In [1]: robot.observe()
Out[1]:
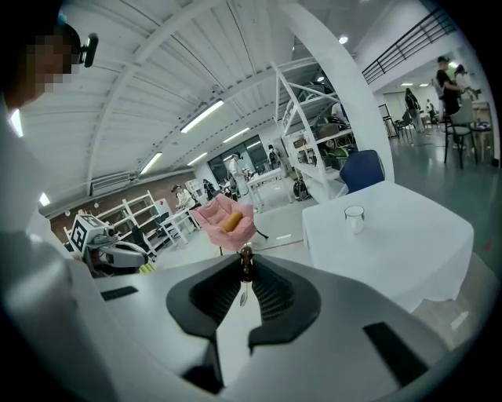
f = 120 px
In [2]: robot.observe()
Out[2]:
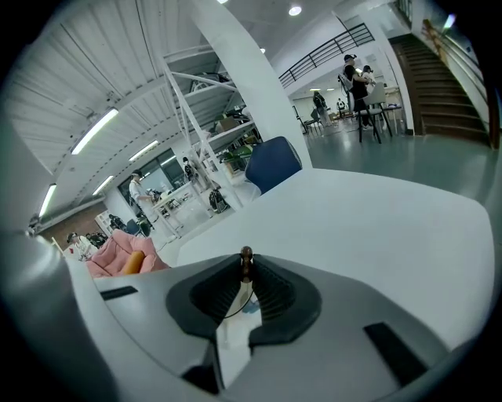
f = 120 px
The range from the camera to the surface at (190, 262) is 0.3 metres.
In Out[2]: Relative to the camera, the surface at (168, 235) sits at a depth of 2.1 metres.
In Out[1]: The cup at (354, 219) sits 0.3 metres from the camera.
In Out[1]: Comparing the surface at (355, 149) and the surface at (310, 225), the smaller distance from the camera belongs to the surface at (310, 225).
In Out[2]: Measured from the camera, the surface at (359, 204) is 0.2 metres away.
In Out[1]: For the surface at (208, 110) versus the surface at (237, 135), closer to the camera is the surface at (208, 110).
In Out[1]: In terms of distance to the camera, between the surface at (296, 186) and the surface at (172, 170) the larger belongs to the surface at (172, 170).
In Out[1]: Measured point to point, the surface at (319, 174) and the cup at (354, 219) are 1.3 metres apart.
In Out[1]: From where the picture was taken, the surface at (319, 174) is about 1.4 metres away.
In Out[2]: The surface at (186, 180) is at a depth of 4.4 metres.
